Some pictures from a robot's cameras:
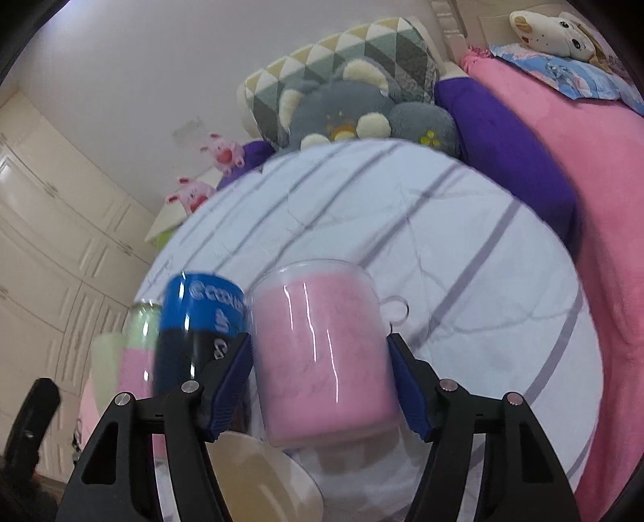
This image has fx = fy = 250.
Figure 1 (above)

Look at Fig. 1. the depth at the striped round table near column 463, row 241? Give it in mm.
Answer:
Somewhere near 131 mm.
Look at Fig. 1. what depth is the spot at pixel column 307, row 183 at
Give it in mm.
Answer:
Looks like 236 mm.
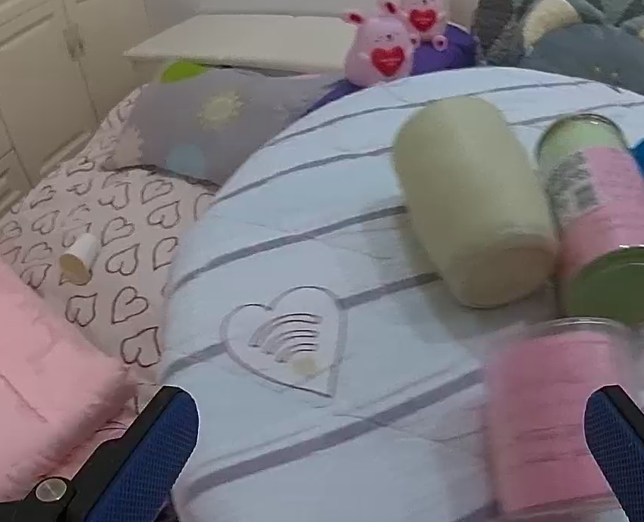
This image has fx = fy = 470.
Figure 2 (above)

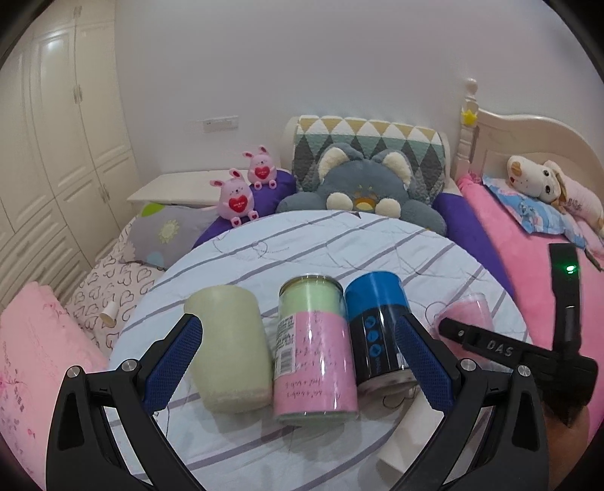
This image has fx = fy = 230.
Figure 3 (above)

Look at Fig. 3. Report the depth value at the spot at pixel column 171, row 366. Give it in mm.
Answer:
I'd say 74 mm.
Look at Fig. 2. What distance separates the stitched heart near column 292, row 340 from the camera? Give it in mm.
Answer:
It's 233 mm away.
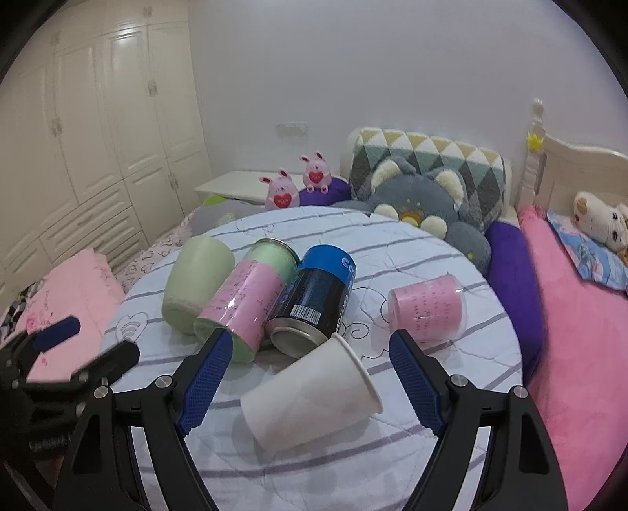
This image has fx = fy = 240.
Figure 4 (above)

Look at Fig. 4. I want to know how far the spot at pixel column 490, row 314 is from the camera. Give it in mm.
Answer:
I'd estimate 233 mm.
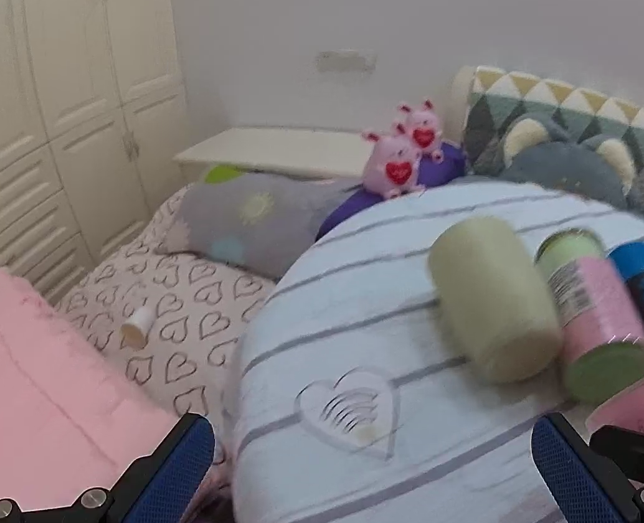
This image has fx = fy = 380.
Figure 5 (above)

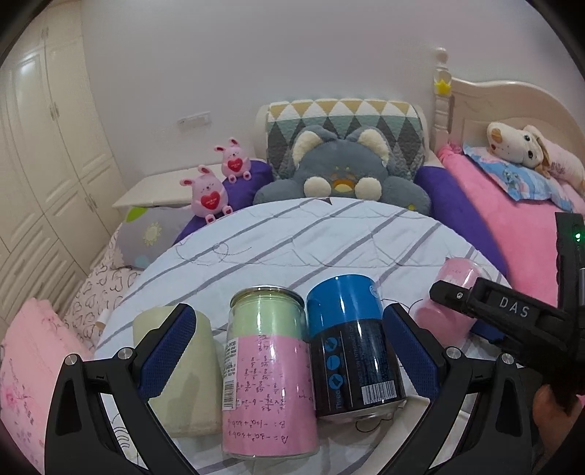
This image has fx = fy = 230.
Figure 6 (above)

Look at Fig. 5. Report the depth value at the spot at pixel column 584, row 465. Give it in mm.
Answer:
Depth: 65 mm.
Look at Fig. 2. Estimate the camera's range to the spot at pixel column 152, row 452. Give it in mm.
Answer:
90 mm, roughly.
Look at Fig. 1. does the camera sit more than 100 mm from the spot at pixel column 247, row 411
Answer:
Yes.
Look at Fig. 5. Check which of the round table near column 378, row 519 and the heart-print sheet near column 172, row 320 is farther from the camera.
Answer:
The heart-print sheet, by depth.
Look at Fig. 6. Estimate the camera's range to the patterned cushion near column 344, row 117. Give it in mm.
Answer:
787 mm from the camera.
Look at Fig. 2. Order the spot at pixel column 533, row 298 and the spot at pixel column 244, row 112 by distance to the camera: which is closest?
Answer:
It's the spot at pixel column 533, row 298.
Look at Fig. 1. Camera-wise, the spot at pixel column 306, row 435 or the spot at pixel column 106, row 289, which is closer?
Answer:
the spot at pixel column 306, row 435
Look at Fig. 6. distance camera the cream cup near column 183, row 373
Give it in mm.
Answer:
Maybe 129 mm.
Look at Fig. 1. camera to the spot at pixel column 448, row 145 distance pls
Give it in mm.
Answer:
461 mm or so.
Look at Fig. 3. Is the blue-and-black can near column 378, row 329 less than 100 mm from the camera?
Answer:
No.
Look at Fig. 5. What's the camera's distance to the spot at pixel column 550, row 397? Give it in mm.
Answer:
Roughly 210 mm.
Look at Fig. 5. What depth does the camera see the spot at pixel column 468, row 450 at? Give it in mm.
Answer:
It's roughly 190 mm from the lens.
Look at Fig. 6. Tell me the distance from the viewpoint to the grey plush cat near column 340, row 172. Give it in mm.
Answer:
I'd say 735 mm.
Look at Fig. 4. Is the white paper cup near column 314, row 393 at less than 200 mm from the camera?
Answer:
Yes.
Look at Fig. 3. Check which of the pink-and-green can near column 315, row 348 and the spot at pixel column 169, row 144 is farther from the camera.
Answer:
The spot at pixel column 169, row 144, by depth.
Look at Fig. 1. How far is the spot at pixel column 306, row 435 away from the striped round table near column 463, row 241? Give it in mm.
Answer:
It comes to 132 mm.
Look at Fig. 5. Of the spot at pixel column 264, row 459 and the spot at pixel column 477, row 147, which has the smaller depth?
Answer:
I'd say the spot at pixel column 264, row 459.
